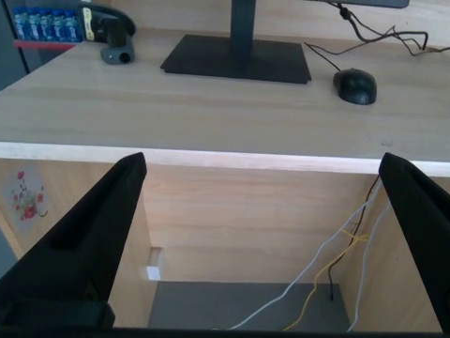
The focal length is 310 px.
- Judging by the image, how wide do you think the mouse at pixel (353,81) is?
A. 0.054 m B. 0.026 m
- A. 0.054 m
